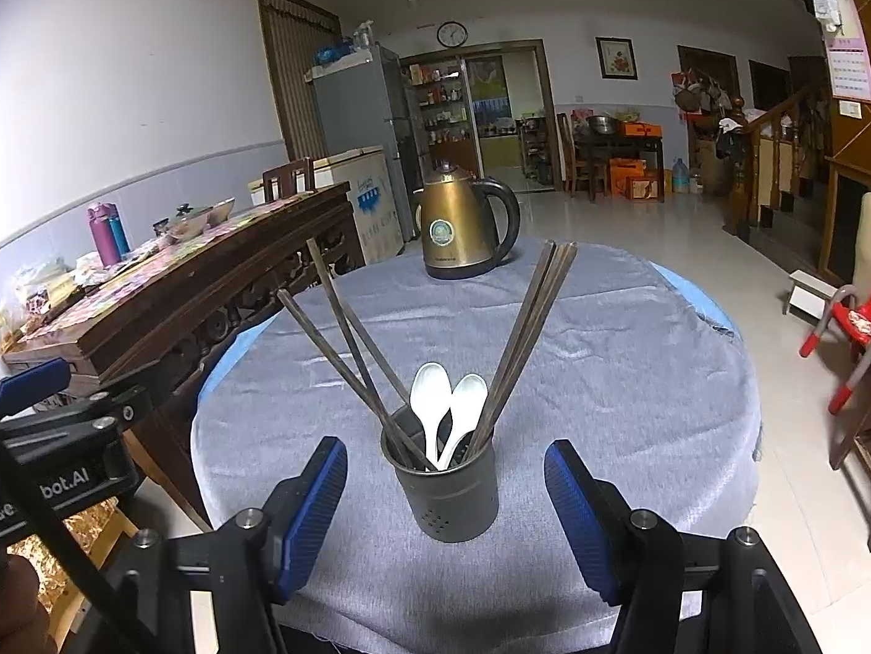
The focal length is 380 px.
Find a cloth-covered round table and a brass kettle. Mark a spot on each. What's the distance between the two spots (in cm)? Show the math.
Cloth-covered round table: pixel (652, 377), depth ≈ 40.4 cm
Brass kettle: pixel (463, 228), depth ≈ 70.5 cm
Gap across the image ≈ 33.4 cm
Depth gap = 70.5 - 40.4 = 30.1 cm
Straight-line distance = √(gap across the image² + depth gap²) = √(33.4² + 30.1²) = 45.0 cm
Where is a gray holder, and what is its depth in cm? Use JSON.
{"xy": [446, 492], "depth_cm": 24.0}
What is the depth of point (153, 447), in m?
0.453
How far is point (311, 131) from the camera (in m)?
2.636
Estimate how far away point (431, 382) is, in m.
0.276
